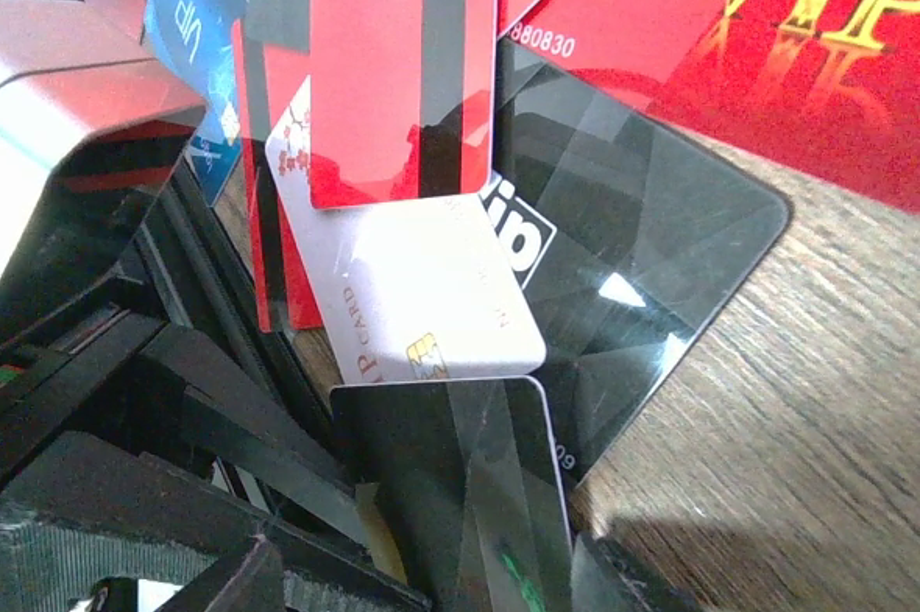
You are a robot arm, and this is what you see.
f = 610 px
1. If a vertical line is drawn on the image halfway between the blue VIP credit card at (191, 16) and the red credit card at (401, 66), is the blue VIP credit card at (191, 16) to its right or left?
left
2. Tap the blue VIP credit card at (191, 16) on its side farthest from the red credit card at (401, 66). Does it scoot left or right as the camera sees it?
right
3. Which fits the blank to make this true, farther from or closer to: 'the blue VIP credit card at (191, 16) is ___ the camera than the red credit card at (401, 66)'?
farther from
